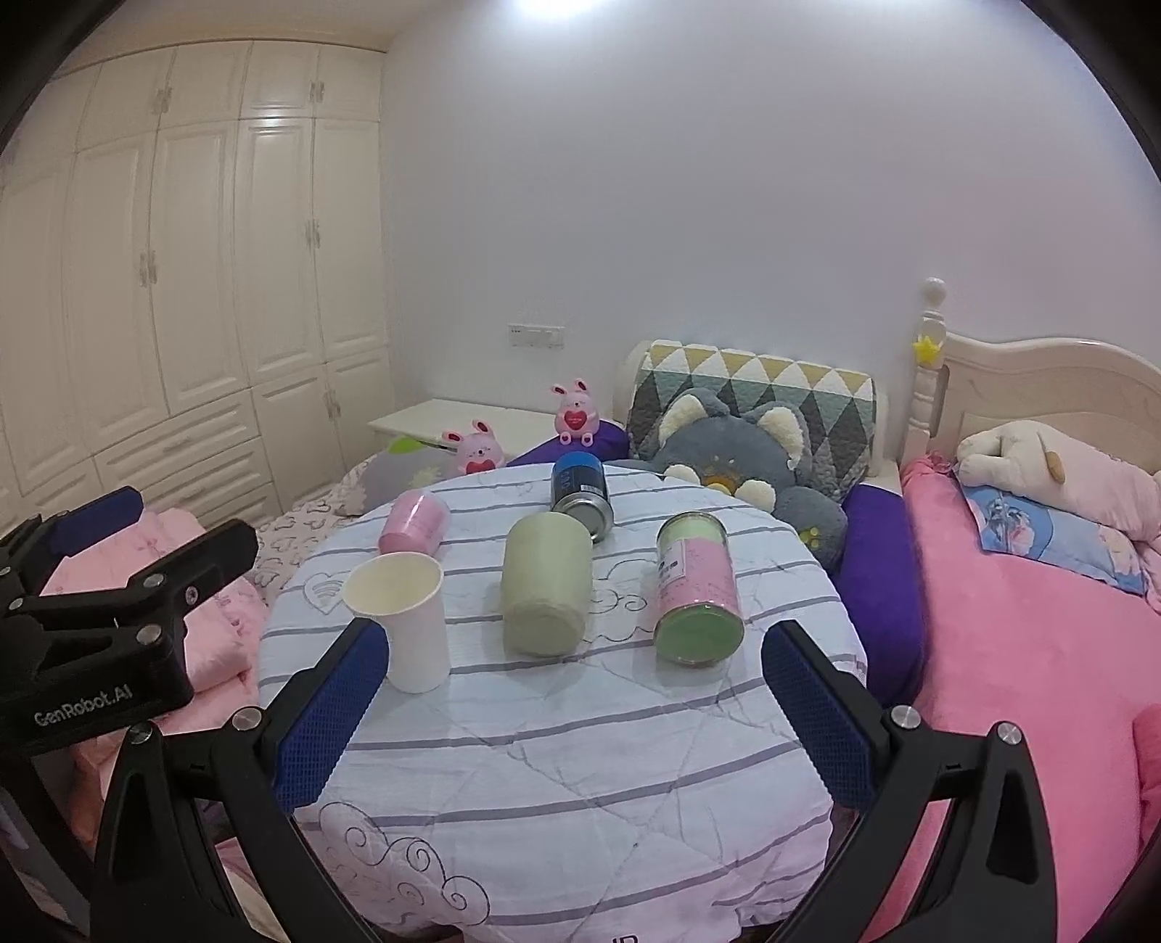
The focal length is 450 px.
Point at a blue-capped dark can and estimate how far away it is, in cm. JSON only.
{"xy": [578, 476], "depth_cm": 47.9}
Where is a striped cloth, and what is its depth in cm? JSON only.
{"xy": [599, 793], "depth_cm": 22.1}
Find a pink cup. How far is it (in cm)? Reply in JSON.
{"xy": [417, 521], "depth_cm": 42.5}
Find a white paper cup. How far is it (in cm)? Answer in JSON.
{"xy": [392, 590], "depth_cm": 30.9}
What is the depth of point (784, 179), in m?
0.88
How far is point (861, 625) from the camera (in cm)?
52.9
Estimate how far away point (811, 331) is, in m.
1.04
